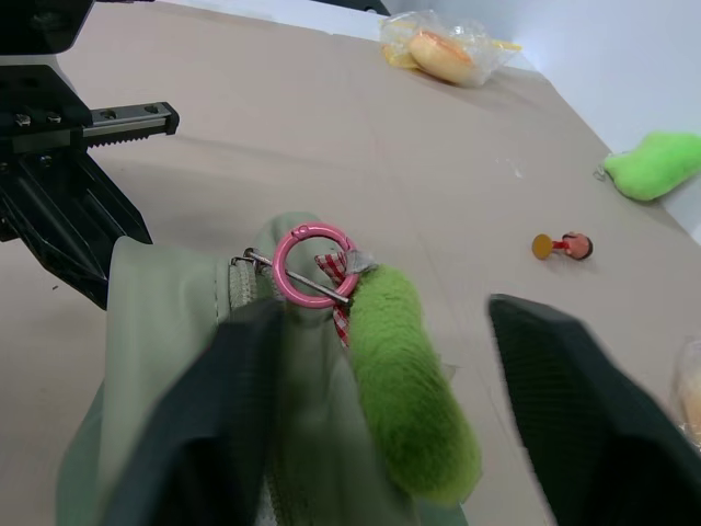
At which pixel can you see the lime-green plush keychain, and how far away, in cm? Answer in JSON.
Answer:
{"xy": [411, 400], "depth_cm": 8.5}

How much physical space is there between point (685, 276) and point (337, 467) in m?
0.524

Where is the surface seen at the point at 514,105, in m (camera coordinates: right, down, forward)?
(0.254, -0.236, 0.649)

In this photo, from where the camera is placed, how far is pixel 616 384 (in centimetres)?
6.7

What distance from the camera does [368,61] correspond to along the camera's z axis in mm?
606

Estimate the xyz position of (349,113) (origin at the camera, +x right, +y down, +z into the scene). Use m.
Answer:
(0.005, -0.172, 0.498)

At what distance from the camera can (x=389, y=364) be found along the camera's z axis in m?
0.089

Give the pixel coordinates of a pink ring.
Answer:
(312, 264)

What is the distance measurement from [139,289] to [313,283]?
0.045 metres

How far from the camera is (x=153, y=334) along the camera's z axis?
0.104 metres

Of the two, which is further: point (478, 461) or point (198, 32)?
point (198, 32)

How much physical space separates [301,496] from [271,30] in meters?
0.611

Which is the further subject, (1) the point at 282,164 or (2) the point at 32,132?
(1) the point at 282,164

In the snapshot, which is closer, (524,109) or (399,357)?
(399,357)

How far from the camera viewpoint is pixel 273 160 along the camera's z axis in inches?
15.91

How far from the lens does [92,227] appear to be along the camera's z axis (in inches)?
5.71

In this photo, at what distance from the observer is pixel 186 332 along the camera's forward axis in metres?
0.106

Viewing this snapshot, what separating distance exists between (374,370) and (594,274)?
40.8 centimetres

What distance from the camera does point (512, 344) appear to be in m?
0.092
